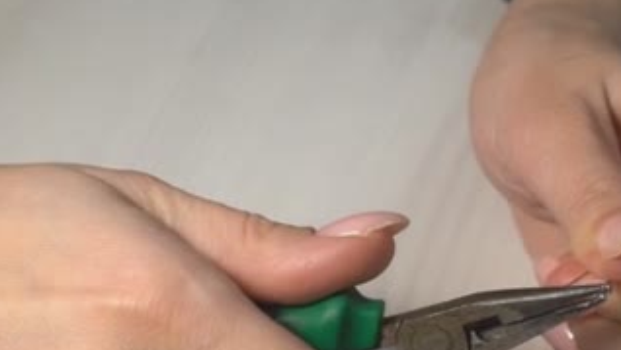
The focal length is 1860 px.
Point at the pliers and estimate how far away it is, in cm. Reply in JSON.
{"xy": [430, 331], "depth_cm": 39.2}
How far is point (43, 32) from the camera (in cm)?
55.3
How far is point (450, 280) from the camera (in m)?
0.488
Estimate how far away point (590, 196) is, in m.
0.415
